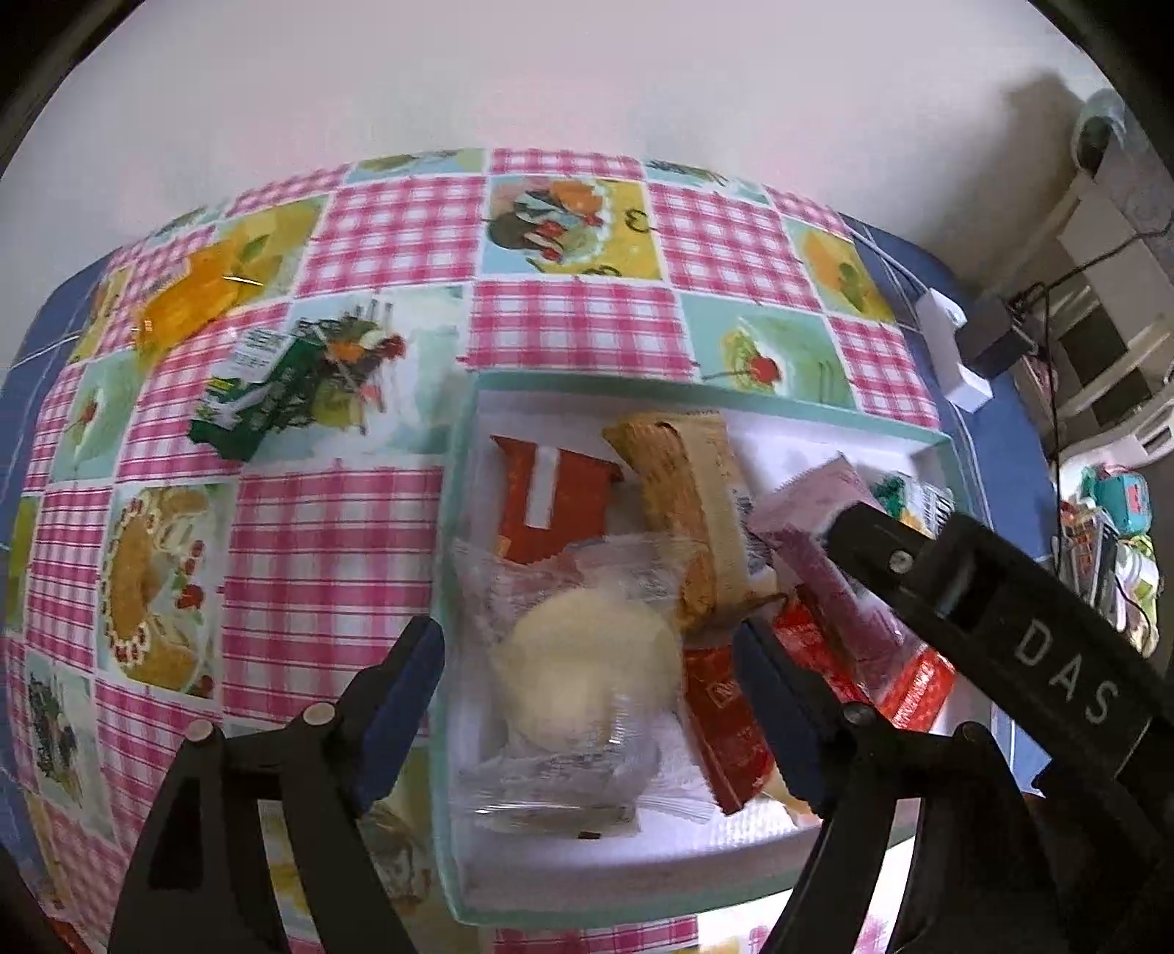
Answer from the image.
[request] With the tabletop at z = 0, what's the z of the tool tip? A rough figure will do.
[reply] To bring its tips level with the tabletop, the hand must descend 6 centimetres.
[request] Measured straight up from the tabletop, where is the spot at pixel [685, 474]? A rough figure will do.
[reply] Measured up from the tabletop, the spot at pixel [685, 474] is at 4 centimetres.
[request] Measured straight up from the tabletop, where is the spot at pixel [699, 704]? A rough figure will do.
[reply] Relative to the tabletop, the height of the spot at pixel [699, 704] is 4 centimetres.
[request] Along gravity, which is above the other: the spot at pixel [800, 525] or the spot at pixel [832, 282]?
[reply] The one that's higher is the spot at pixel [800, 525].
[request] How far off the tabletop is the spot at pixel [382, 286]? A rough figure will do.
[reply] Measured up from the tabletop, the spot at pixel [382, 286] is at 0 centimetres.
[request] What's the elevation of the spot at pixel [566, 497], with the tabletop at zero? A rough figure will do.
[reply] Relative to the tabletop, the height of the spot at pixel [566, 497] is 3 centimetres.
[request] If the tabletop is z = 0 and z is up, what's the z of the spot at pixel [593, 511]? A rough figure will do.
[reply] Measured up from the tabletop, the spot at pixel [593, 511] is at 3 centimetres.
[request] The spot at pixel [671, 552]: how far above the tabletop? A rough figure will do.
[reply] Relative to the tabletop, the height of the spot at pixel [671, 552] is 5 centimetres.
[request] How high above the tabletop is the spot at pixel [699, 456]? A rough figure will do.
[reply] Relative to the tabletop, the height of the spot at pixel [699, 456] is 5 centimetres.
